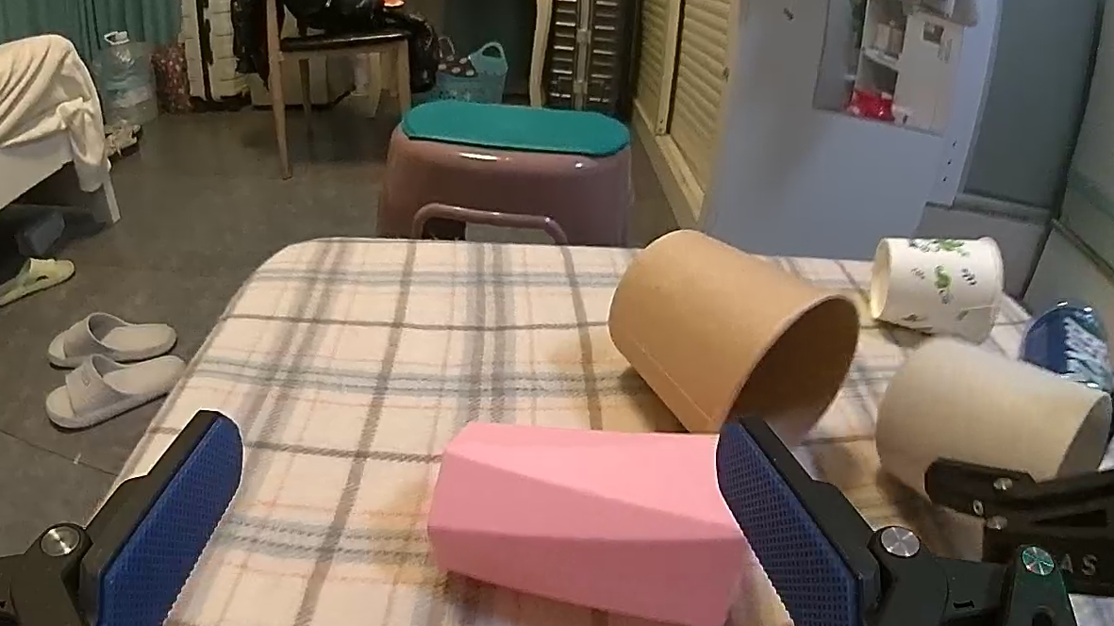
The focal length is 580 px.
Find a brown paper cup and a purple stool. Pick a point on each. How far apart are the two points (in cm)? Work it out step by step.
Brown paper cup: at (722, 333), depth ~ 20.0 cm
Purple stool: at (454, 167), depth ~ 70.8 cm
Gap in the image plane ~ 18.0 cm
Depth gap = 70.8 - 20.0 = 50.8 cm
Total distance = sqrt(gap in the image plane**2 + depth gap**2) = sqrt(18.0**2 + 50.8**2) = 53.9 cm
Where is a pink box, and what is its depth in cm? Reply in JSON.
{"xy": [580, 516], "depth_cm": 15.1}
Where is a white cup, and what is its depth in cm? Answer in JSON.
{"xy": [962, 401], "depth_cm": 15.9}
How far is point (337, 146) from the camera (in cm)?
205.2
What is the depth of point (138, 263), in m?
1.323
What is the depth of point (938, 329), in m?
0.276
